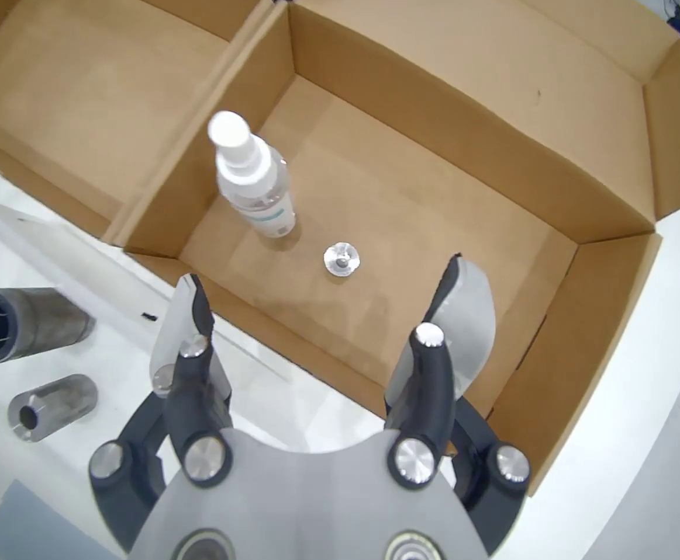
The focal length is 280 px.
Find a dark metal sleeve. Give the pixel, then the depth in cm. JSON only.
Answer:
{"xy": [22, 323], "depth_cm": 16.1}

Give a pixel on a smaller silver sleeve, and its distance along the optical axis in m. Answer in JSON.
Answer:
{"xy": [51, 409], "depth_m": 0.183}

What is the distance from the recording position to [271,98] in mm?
224

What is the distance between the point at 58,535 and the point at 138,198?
0.34 m

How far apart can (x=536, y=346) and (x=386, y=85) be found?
250mm

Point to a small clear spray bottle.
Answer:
(252,177)

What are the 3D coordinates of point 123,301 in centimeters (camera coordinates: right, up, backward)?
(-13.8, -1.4, -16.6)

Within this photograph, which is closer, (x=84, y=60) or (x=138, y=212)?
(x=138, y=212)

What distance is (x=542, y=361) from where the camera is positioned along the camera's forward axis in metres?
0.23

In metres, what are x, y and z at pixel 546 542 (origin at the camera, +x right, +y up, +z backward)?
(0.197, -0.250, -0.255)

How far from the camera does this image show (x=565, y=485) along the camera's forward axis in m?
0.26

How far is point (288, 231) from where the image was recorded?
0.732ft

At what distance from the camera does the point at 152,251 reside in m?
0.20

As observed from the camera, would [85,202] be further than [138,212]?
Yes

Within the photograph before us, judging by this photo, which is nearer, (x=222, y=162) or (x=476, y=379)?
(x=222, y=162)

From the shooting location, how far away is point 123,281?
0.22 metres

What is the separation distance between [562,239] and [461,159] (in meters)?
0.12

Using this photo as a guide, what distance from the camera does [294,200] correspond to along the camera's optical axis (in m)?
0.24

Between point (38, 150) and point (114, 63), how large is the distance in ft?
0.36

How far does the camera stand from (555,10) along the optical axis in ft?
0.84
